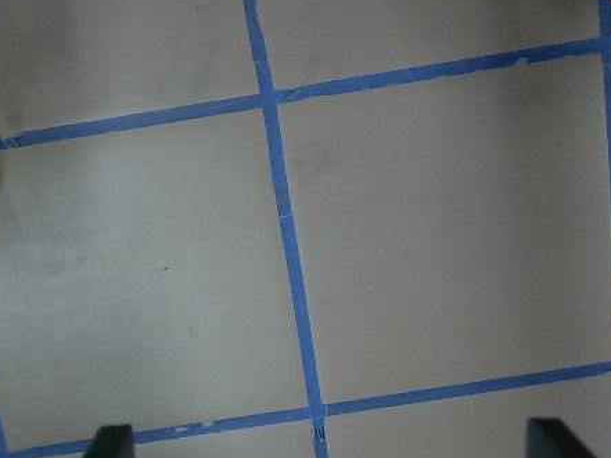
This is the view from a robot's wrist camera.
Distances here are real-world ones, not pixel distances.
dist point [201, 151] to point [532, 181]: 0.235 m
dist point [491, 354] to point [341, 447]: 0.134 m
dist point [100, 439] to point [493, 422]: 0.423 m
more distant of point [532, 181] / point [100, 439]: point [532, 181]
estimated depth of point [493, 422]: 0.504 m
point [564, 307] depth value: 0.485 m
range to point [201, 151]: 0.448 m
